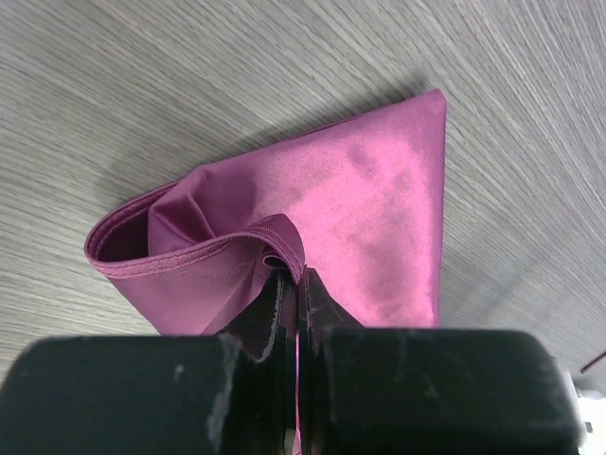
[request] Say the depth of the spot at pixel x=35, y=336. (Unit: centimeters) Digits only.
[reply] 17.2
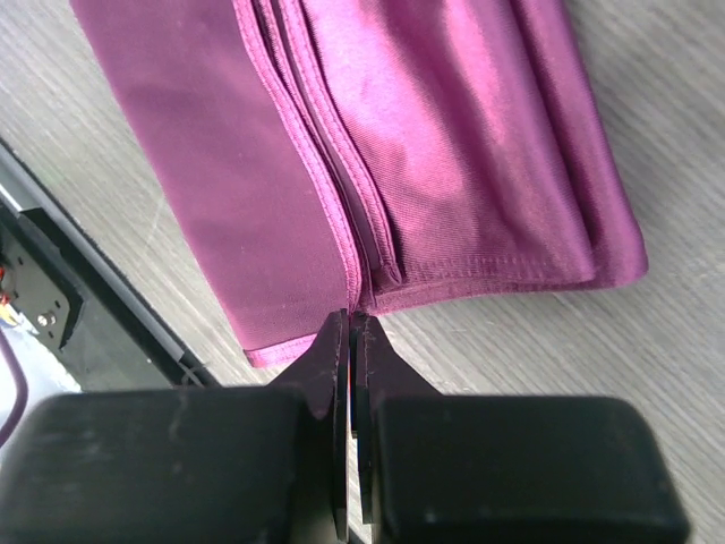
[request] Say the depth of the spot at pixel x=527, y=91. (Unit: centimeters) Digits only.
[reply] 11.3
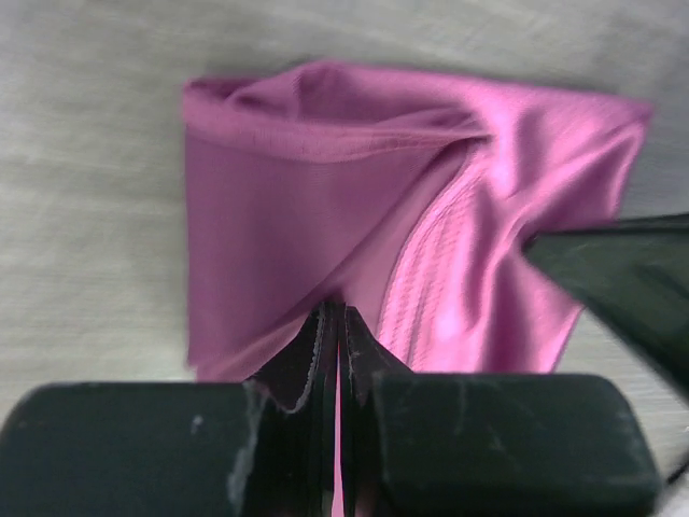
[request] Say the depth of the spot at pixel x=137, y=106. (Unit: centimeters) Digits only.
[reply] 10.6
